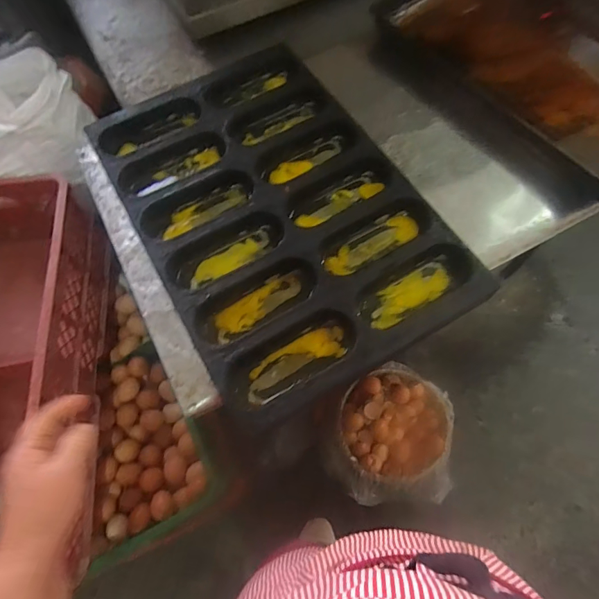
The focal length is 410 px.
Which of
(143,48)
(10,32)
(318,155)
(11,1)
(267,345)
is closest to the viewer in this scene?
(267,345)

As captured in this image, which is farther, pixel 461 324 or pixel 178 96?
pixel 461 324

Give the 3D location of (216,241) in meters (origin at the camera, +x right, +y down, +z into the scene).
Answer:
(-0.128, -0.089, 0.633)

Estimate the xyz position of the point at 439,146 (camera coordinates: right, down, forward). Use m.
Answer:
(0.249, -0.272, 0.728)

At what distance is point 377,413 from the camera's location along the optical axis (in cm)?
99.4

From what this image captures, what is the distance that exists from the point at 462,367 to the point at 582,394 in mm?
400

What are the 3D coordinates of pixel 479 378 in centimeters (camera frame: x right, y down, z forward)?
(57.2, 25.0, 130.3)

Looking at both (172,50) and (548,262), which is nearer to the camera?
(172,50)

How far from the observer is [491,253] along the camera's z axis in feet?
2.121

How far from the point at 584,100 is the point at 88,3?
1107mm

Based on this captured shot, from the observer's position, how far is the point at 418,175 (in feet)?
2.328

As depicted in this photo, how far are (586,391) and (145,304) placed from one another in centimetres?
138.8

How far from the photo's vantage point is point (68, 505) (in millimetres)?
329

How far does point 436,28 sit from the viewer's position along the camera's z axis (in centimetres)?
80.5

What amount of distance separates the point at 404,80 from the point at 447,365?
87.7 cm

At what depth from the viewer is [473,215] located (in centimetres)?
66.8

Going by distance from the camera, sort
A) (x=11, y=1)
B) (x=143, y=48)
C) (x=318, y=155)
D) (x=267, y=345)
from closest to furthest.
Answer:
(x=267, y=345), (x=318, y=155), (x=143, y=48), (x=11, y=1)

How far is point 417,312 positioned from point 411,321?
20 millimetres

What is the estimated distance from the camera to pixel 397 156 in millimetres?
723

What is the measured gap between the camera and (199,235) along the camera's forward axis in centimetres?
61.9

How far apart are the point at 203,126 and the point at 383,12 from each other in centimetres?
44.9

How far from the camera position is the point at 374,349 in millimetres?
538

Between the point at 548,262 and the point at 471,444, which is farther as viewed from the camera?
the point at 548,262
